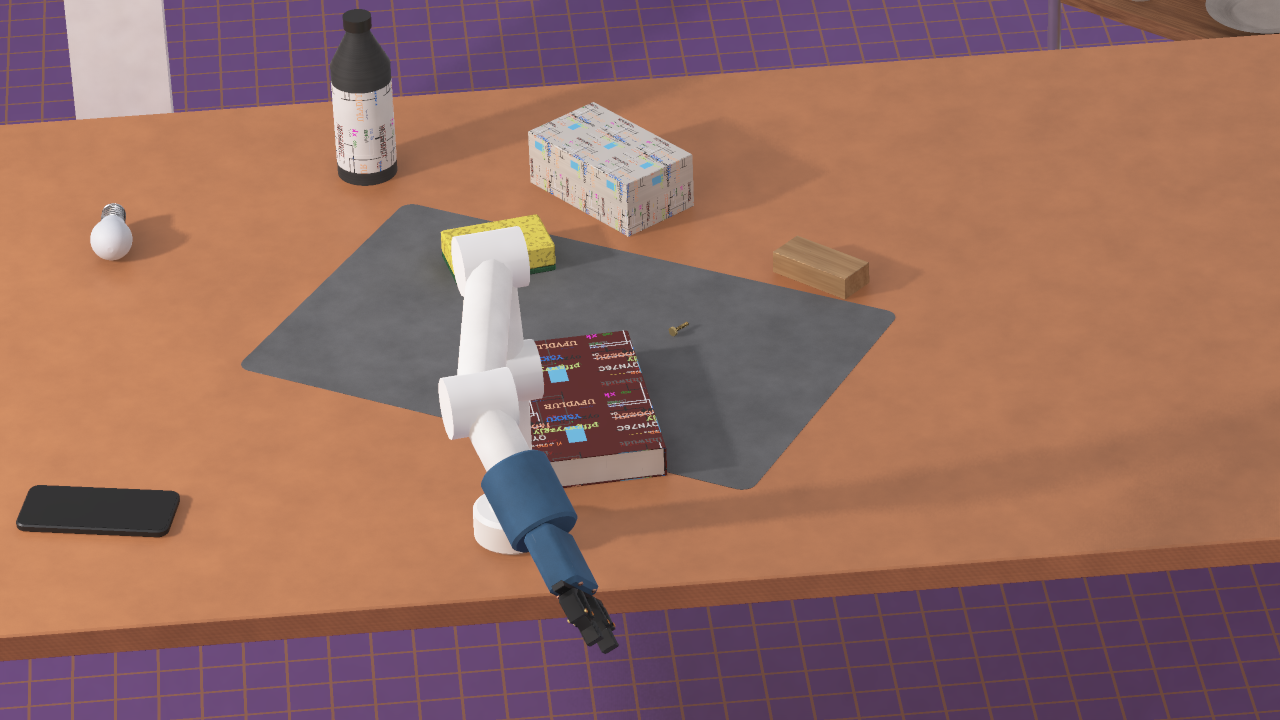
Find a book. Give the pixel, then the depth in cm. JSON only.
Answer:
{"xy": [596, 412], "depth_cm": 497.4}

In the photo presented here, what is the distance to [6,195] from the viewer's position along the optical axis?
5.435 m

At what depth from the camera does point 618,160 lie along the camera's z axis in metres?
5.329

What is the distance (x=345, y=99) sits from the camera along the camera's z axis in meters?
5.377

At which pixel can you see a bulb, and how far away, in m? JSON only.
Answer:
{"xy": [111, 233], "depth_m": 5.286}

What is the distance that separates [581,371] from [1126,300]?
22.51 inches

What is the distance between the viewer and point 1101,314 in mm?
5159

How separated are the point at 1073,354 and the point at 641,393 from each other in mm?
442

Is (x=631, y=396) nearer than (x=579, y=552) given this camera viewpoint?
No

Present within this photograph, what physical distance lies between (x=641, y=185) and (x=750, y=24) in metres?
2.114

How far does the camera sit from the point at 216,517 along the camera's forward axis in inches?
192.87

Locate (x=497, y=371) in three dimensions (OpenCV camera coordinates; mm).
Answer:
(-128, 10, 4604)

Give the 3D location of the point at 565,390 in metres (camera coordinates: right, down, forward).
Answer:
(-0.073, 0.030, 5.009)

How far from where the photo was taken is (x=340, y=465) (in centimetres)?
496.9

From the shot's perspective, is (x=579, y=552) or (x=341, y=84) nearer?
(x=579, y=552)

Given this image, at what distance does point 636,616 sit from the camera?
241.46 inches

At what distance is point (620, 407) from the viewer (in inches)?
196.06

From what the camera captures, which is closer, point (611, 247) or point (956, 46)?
point (611, 247)

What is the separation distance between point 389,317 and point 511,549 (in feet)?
1.502
